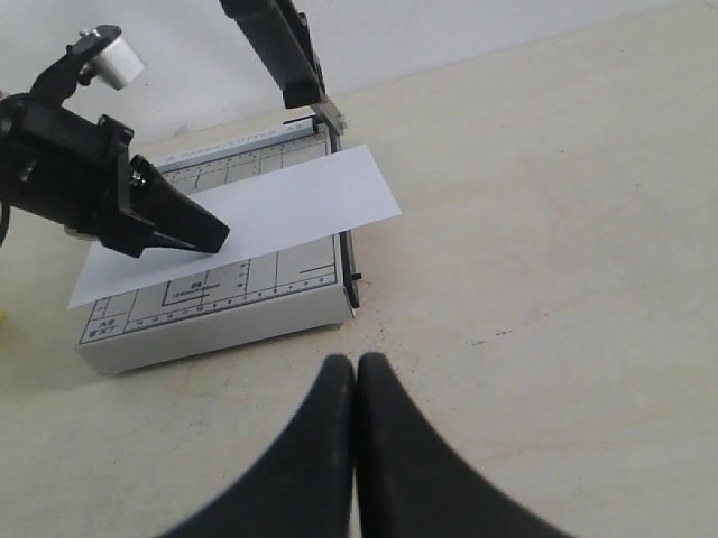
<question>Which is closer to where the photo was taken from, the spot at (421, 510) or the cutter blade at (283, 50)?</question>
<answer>spot at (421, 510)</answer>
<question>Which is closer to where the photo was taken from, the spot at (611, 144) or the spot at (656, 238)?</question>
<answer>spot at (656, 238)</answer>
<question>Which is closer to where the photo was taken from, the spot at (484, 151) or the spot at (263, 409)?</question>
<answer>spot at (263, 409)</answer>
